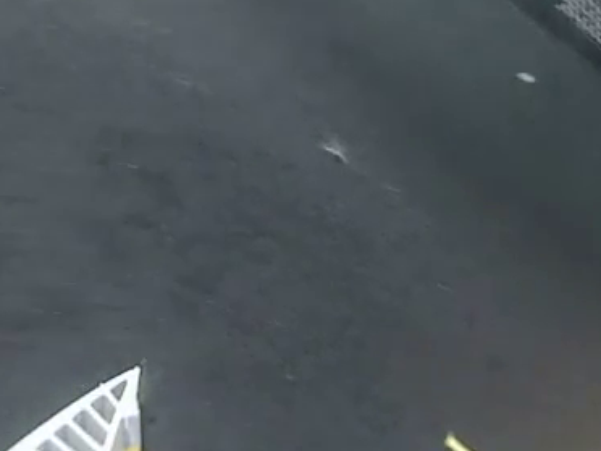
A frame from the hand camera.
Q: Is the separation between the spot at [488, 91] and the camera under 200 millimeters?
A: no
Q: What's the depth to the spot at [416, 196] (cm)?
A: 31.1 centimeters
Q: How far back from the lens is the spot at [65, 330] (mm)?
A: 208 millimeters
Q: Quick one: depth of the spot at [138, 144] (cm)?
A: 26.3 centimeters
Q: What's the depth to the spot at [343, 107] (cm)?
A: 32.7 centimeters
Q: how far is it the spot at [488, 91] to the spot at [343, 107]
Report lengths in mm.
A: 95 millimeters
